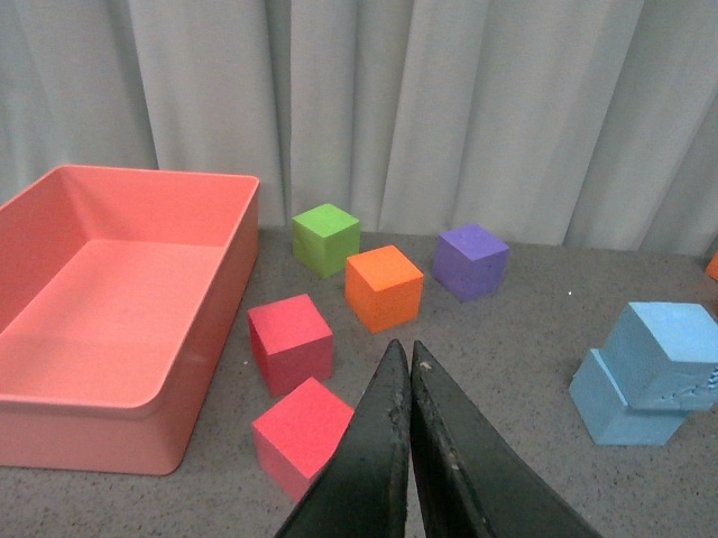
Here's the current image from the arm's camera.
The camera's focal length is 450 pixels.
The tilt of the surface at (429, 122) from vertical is 4 degrees.
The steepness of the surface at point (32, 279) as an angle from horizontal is 88 degrees.
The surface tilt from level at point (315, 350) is 89 degrees.
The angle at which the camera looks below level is 35 degrees.
